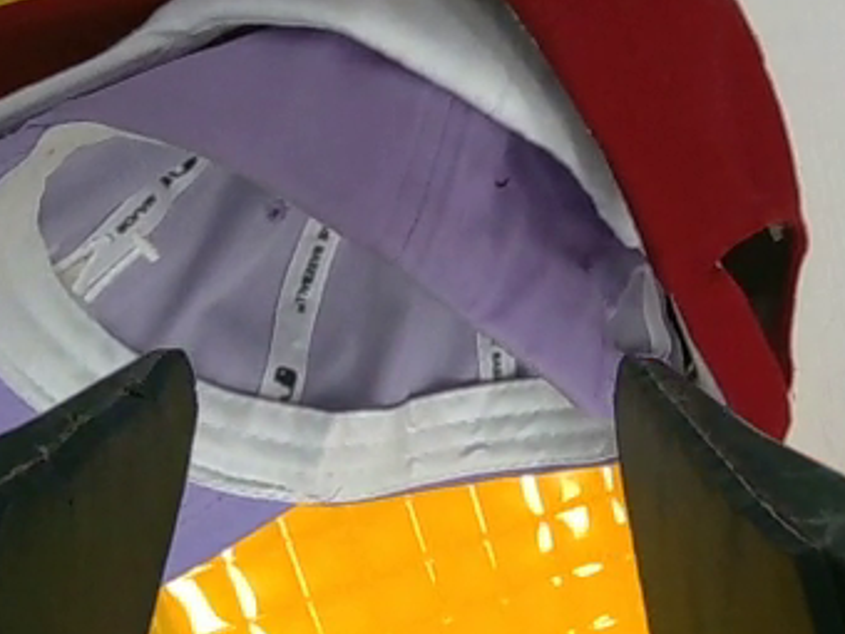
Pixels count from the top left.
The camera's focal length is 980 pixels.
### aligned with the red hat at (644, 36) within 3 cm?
No

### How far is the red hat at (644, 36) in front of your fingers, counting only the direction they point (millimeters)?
94 mm

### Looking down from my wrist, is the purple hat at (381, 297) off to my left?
Yes

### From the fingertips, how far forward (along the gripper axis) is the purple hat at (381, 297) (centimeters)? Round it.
12 cm

